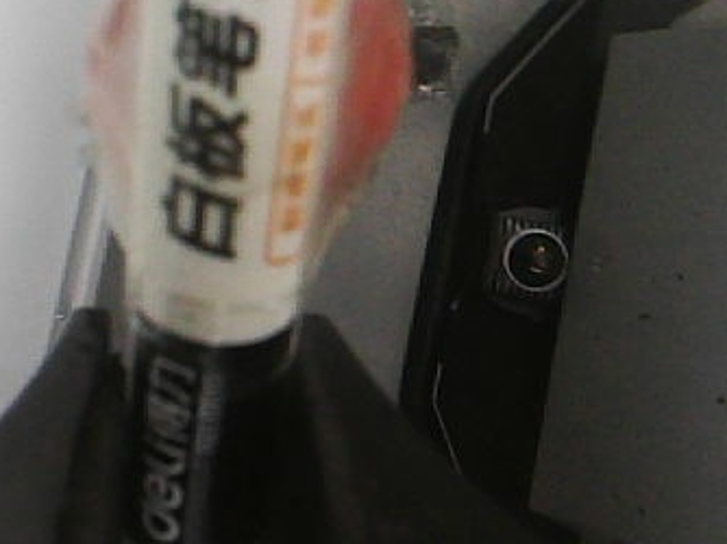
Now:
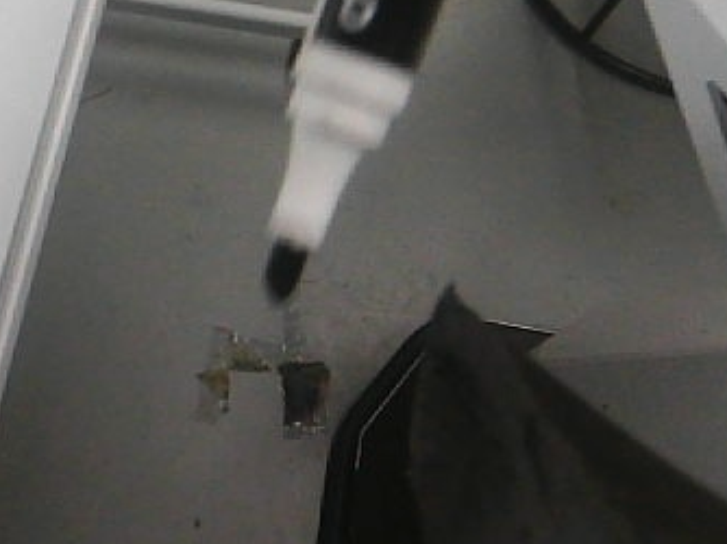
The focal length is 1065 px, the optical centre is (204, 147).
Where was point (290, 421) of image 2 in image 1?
[415, 85]
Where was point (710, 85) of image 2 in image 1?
out of view
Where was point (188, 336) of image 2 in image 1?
hidden
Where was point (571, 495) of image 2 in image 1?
on the gripper
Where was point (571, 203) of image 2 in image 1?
out of view
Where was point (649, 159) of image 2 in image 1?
out of view
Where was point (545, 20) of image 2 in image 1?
out of view
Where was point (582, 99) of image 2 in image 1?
out of view
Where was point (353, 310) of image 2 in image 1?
out of view
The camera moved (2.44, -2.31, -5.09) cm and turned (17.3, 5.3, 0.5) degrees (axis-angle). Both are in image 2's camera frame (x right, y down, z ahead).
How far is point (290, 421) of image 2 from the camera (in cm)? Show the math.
In image 1: (415, 85)
Lens distortion: small
Corrected for the turn = (415, 85) rotated by (-17.3, -5.3, -0.5) degrees = (319, 409)
Shift in x = 319 − 290 = 29 px
Pixels from centre = 319 − 204 = 115 px
Depth = (focal length × move right − pixels from centre × move ahead) / shift = (1065 × 2.44 − 115 × (-5.09)) / 29 = (2598.6 − (-585.35)) / 29 = 3183.95 / 29 = 109.8 cm
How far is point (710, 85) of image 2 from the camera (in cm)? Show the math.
In image 1: out of view, so can't triangulate
Estimated depth ≈ 46.5 cm
